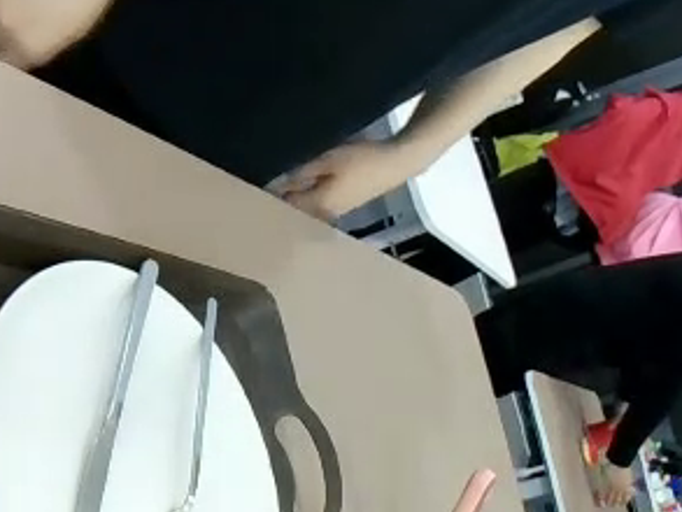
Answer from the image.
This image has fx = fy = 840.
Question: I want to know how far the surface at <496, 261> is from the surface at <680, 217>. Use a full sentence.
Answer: A straight line from the surface at <496, 261> to the surface at <680, 217> would be 1214 mm long.

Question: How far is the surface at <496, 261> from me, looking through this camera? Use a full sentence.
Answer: The z-distance from the camera to the surface at <496, 261> is 1646 mm.

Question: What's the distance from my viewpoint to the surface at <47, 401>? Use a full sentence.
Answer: The distance between the lens and the surface at <47, 401> is 405 mm.

